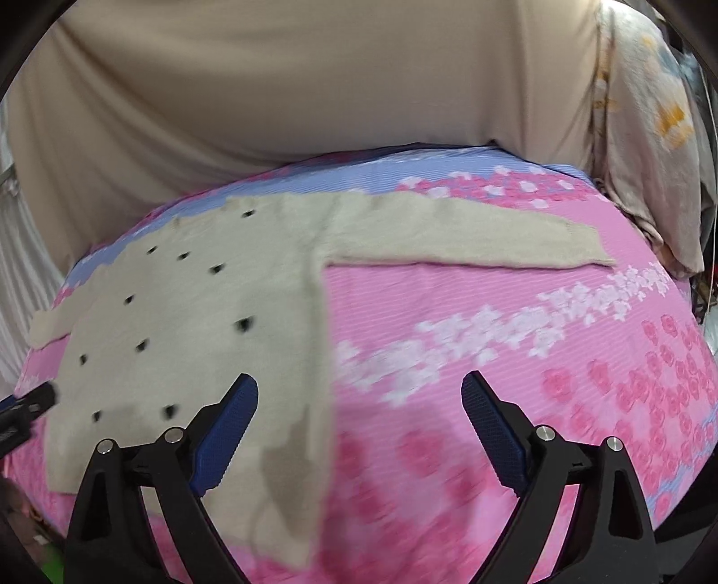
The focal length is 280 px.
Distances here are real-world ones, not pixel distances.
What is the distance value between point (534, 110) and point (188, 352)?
0.72 m

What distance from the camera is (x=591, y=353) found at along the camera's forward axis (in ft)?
0.70

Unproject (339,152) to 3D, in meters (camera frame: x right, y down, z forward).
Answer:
(-0.048, -0.354, 0.587)

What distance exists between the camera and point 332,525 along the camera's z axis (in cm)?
15.6

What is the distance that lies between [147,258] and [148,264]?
0.02 meters

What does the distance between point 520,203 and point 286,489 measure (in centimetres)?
50.6

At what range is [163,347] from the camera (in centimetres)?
27.4

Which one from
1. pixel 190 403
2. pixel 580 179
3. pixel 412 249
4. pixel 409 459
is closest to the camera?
pixel 409 459

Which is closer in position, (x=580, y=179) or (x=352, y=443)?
(x=352, y=443)

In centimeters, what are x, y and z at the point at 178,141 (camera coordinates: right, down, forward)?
(-42.1, -37.2, 46.1)

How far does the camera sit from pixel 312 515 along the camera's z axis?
0.15m

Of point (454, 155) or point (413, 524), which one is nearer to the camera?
point (413, 524)

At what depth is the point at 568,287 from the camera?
270mm

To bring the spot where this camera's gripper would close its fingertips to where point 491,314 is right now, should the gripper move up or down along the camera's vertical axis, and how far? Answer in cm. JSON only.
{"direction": "up", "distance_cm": 2.4}

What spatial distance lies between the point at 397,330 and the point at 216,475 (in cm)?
21.6

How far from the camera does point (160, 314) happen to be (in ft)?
1.02

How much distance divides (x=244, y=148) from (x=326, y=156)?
19.6 centimetres

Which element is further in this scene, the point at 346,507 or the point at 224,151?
the point at 224,151

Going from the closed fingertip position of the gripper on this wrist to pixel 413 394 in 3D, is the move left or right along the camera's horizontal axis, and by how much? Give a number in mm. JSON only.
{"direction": "right", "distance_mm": 43}

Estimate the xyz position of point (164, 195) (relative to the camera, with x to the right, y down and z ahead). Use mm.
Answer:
(-548, -300, 596)

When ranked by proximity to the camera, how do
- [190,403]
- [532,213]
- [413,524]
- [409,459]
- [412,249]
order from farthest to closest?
1. [532,213]
2. [412,249]
3. [190,403]
4. [409,459]
5. [413,524]

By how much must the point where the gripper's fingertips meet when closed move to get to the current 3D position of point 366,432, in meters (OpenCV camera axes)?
(0.004, 0.068, 0.076)

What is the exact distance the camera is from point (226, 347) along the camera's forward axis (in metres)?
0.27

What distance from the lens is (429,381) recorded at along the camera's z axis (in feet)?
0.75

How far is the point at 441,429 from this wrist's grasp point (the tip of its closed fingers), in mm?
116

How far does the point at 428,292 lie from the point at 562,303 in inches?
6.36

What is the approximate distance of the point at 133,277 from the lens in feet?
1.25
